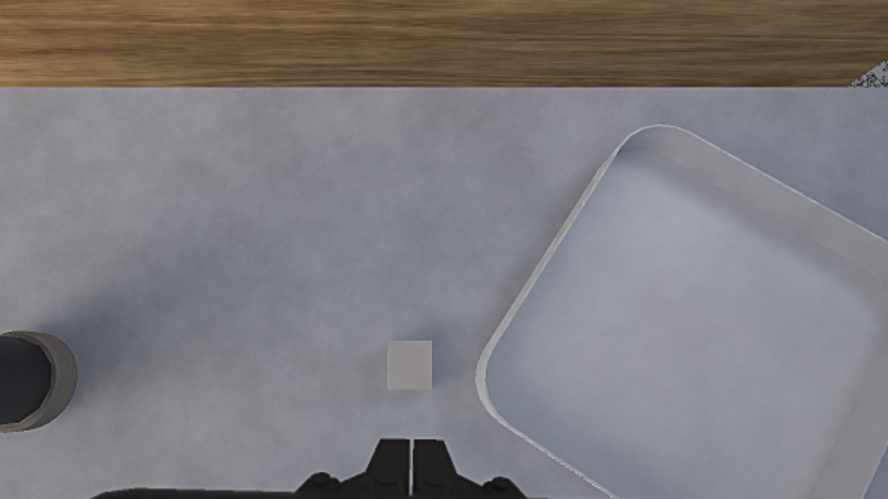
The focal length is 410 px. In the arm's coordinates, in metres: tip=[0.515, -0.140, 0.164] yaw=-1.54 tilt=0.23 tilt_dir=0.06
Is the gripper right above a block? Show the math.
Block: at (410, 365)
Going straight down, the gripper lands at: (414, 407)
Error right in the picture ≈ -0.005 m
Error up in the picture ≈ 0.037 m
Picture right, in the arm's axes = (cos(yaw), sin(yaw)) = (cos(-1.54), sin(-1.54)) = (0.031, -1.000)
Picture up, in the arm's axes = (-sin(yaw), cos(yaw)) = (1.000, 0.031)
Move = error right × picture right + error up × picture up = -0.005 × (0.031, -1.000) + 0.037 × (1.000, 0.031) = (0.037, 0.006) m
Target = tip + move = (0.515, -0.140) + (0.037, 0.006) = (0.552, -0.134) m
Distance to move = √(0.037² + 0.006²) = 0.037 m
Lined up (within 0.02 m)? 0.037 ≥ 0.02, so no
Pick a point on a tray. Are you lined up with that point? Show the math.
Tray: at (704, 344)
Going straight down, the gripper lands at: (414, 407)
Error right in the picture ≈ 0.264 m
Error up in the picture ≈ 0.063 m
Picture right, in the arm's axes = (cos(yaw), sin(yaw)) = (cos(-1.54), sin(-1.54)) = (0.031, -1.000)
Picture up, in the arm's axes = (-sin(yaw), cos(yaw)) = (1.000, 0.031)
Move = error right × picture right + error up × picture up = 0.264 × (0.031, -1.000) + 0.063 × (1.000, 0.031) = (0.071, -0.262) m
Target = tip + move = (0.515, -0.140) + (0.071, -0.262) = (0.586, -0.402) m
Distance to move = √(0.071² + (-0.262)²) = 0.271 m
Lined up (within 0.02 m)? 0.271 ≥ 0.02, so no
